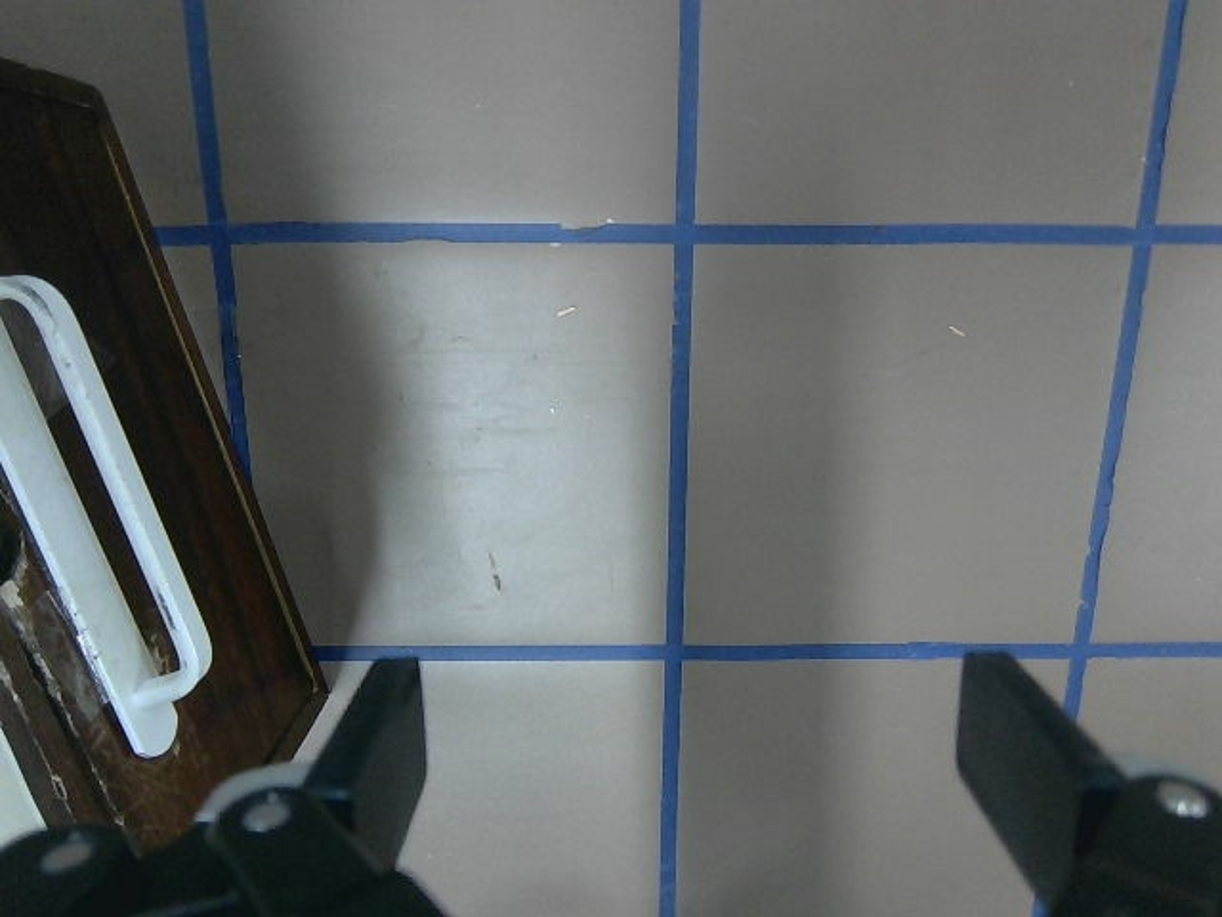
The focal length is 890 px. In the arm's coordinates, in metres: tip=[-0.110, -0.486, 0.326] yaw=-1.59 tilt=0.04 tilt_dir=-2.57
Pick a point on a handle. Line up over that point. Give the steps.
Handle: pixel (142, 696)
Spot straight below the gripper: (646, 381)
Gap right in the picture ≈ -0.197 m
Gap up in the picture ≈ -0.092 m
Picture right, in the arm's axes = (cos(yaw), sin(yaw)) = (cos(-1.59), sin(-1.59)) = (-0.019, -1.000)
Picture up, in the arm's axes = (-sin(yaw), cos(yaw)) = (1.000, -0.019)
Move = gap right · picture right + gap up · picture up = -0.197 · (-0.019, -1.000) + (-0.092) · (1.000, -0.019) = (-0.088, 0.199) m
Target = tip + move = (-0.110, -0.486) + (-0.088, 0.199) = (-0.198, -0.287) m
Length of the move = √((-0.088)² + 0.199²) = 0.218 m
Already lined up (within 0.02 m)? 0.218 ≥ 0.02, so no
